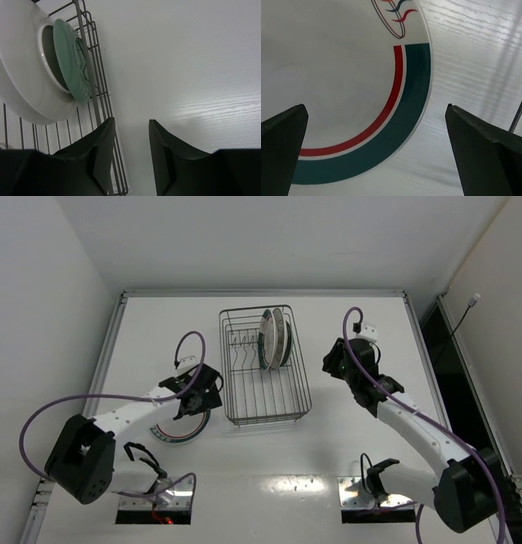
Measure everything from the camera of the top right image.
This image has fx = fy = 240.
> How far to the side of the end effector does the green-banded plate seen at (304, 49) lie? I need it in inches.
That's 2.2 inches to the left.
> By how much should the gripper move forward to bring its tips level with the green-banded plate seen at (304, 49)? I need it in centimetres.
About 5.3 centimetres along the axis.
